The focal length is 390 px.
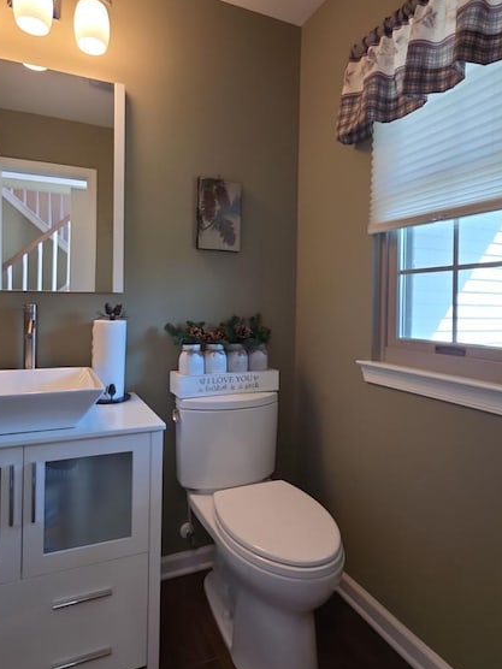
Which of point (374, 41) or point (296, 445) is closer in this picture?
point (374, 41)

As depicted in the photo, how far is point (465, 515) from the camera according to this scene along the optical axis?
129cm

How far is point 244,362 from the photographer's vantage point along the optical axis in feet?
5.53

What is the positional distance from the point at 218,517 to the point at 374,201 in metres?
1.28

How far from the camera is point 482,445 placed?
1236 mm

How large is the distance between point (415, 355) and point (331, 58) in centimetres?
134

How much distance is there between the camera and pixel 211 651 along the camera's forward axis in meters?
1.42

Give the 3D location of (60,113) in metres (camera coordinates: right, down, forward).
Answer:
(-0.75, -0.87, 1.42)

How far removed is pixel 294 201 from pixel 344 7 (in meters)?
0.81

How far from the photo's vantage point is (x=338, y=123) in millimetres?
1558

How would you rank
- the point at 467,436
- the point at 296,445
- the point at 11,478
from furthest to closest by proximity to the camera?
the point at 296,445 > the point at 467,436 > the point at 11,478

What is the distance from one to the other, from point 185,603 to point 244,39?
246 centimetres

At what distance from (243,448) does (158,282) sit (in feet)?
2.53

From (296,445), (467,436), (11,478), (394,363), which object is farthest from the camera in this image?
(296,445)

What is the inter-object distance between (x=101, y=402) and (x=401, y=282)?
1.21 metres

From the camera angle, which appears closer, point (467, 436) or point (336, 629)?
point (467, 436)

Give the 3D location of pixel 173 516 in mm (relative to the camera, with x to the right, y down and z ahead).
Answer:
(-351, 797, 1768)

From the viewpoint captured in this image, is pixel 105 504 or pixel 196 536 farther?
pixel 196 536

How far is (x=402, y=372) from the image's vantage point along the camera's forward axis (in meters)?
1.43

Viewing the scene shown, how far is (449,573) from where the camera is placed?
1.34m

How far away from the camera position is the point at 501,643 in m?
1.21

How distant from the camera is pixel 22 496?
1049 mm

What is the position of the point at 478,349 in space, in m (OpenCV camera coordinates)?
(0.69, 0.04, 1.29)
